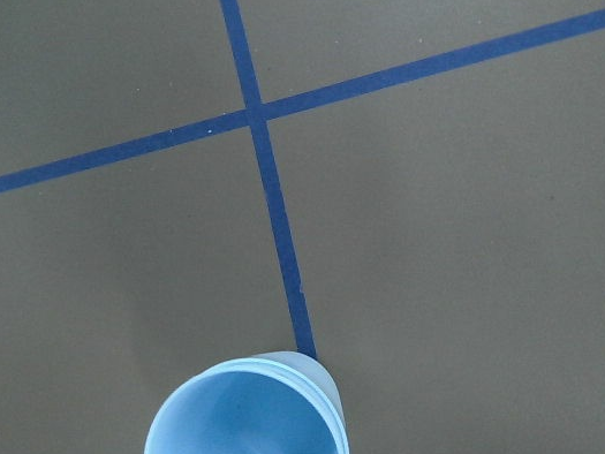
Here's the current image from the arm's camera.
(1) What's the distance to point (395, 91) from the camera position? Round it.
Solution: It's 30 centimeters away.
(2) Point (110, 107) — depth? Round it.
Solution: Roughly 32 centimeters.
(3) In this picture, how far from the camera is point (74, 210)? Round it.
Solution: Looks like 32 centimeters.
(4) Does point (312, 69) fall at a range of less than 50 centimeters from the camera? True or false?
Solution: True.
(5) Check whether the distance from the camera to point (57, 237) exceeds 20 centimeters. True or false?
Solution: True.
